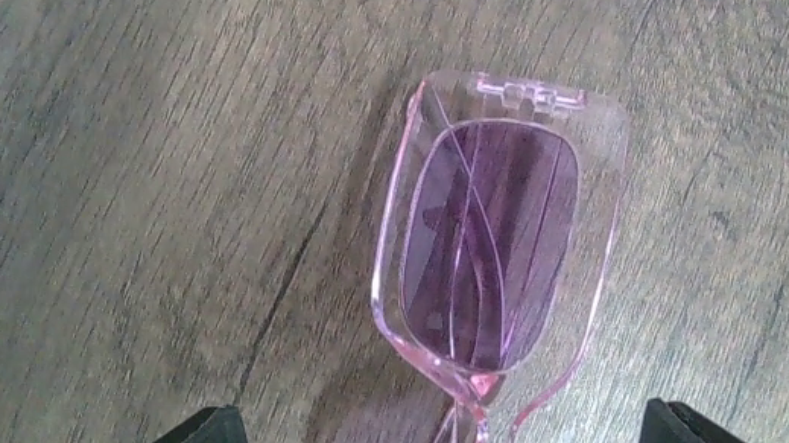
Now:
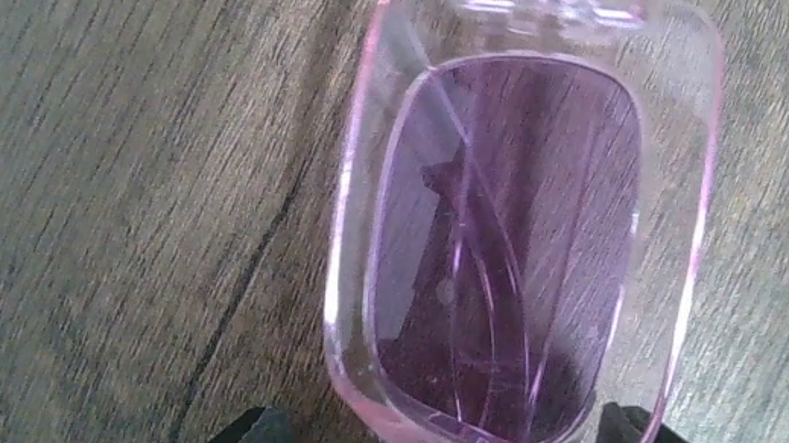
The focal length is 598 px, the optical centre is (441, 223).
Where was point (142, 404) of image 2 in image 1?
[222, 361]
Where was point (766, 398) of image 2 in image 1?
[671, 351]
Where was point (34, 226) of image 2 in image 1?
[151, 239]
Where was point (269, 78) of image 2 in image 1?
[305, 135]
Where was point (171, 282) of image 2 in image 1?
[241, 275]
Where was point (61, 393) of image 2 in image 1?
[168, 354]
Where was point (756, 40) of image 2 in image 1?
[640, 94]
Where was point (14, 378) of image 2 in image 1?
[137, 344]
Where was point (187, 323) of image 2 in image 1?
[252, 303]
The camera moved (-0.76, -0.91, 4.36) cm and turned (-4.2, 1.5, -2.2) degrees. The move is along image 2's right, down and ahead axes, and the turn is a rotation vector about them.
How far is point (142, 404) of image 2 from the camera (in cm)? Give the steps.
Match in image 1: (222, 361)
Lens distortion: small
With the camera's turn undone = (222, 361) rotated by (4.2, -1.5, 2.2) degrees = (203, 308)
Parallax in y = 308 - 404 = -96 px
Pixels from centre = 308 - 223 = 85 px
Depth = (focal length * move down - pixels from centre * move ahead) / parallax = (598 * (-0.91) - 85 * 4.36) / (-96) = (-544.18 - 370.6) / (-96) = -914.78 / (-96) = 9.5 cm
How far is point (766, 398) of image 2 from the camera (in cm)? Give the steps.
Match in image 1: (671, 351)
Lens distortion: small
With the camera's turn undone = (671, 351) rotated by (4.2, -1.5, 2.2) degrees = (646, 313)
Parallax in x = 646 - 766 = -120 px
Pixels from centre = 646 - 441 = 205 px
Depth = (focal length * move right - pixels from centre * move ahead) / parallax = (598 * (-0.76) - 205 * 4.36) / (-120) = (-454.48 - 893.8) / (-120) = -1348.28 / (-120) = 11.2 cm
